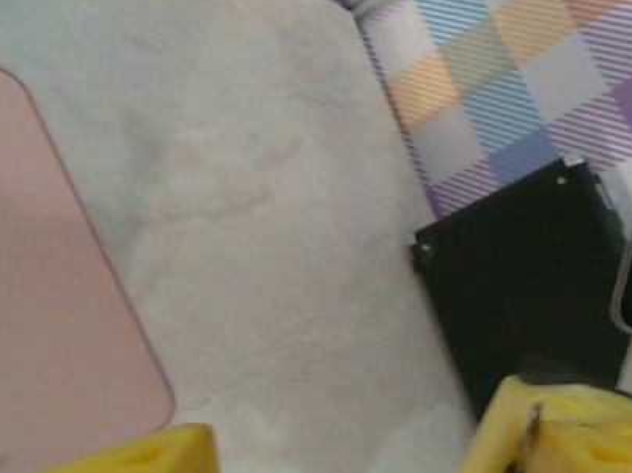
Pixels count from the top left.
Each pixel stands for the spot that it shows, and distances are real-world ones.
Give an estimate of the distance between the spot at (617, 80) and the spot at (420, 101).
26.7 cm
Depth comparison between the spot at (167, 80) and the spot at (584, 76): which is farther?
the spot at (584, 76)
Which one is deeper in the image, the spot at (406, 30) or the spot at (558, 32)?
the spot at (406, 30)
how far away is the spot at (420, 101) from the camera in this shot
87.2 cm
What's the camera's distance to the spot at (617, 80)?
71.3 cm
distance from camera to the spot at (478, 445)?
12.2 cm
